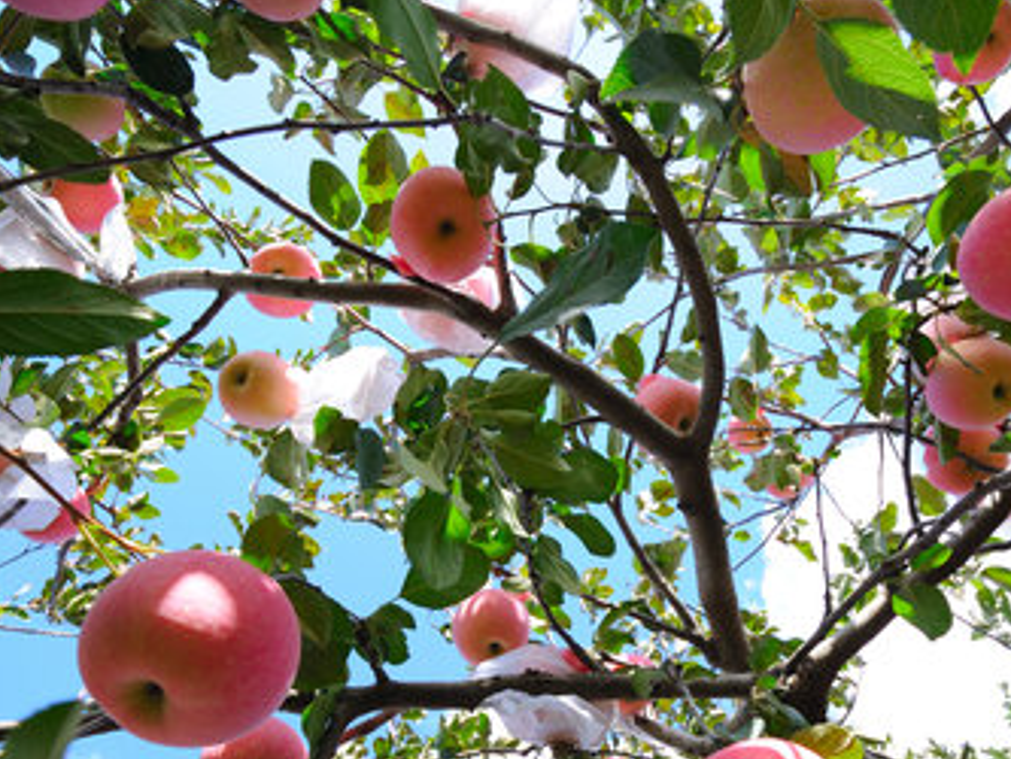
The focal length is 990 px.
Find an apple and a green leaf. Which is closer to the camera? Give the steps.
Apple: at (189, 648), depth ≈ 37.7 cm
Green leaf: at (590, 277), depth ≈ 41.7 cm
Depths: 37.7 < 41.7
Answer: apple
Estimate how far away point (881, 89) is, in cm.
39.3
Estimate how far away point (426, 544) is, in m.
0.486
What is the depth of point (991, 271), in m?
0.528
